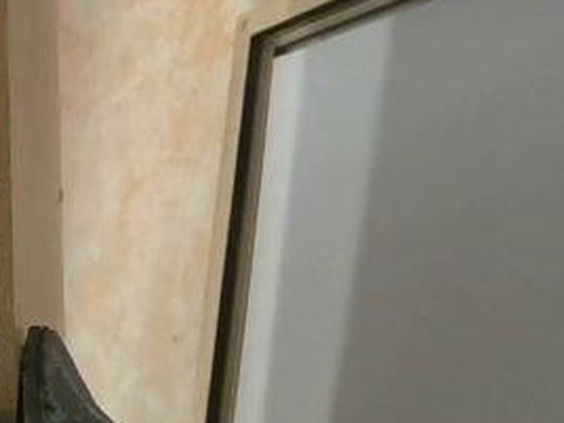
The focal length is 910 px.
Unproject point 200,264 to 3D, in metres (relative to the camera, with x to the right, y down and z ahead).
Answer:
(-0.047, 0.030, 0.527)

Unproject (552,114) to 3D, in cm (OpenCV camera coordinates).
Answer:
(9.3, -3.5, 36.3)

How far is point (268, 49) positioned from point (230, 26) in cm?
6.1

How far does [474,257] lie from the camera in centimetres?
37.7

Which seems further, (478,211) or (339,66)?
(339,66)

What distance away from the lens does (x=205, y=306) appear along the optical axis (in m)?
0.497

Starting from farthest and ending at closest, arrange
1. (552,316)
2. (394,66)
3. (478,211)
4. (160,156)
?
1. (160,156)
2. (394,66)
3. (478,211)
4. (552,316)

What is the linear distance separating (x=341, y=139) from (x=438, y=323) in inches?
4.28

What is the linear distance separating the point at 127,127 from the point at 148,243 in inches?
3.86

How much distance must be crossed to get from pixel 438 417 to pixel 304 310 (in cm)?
9.4

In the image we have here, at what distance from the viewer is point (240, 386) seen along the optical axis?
0.473 meters

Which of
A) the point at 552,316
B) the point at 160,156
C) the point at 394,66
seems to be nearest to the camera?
the point at 552,316

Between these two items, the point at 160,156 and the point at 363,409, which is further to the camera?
the point at 160,156

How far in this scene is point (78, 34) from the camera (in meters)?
0.736

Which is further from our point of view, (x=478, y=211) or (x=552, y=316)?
(x=478, y=211)

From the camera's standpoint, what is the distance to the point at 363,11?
1.486ft

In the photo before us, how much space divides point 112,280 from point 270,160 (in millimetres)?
173

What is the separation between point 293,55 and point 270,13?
0.025 meters

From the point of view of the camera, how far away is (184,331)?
52.6 cm

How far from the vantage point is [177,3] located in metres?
0.613

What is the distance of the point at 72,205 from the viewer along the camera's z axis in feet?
2.230

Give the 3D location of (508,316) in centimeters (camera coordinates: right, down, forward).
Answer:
(7.8, 3.8, 35.9)

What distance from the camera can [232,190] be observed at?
485mm
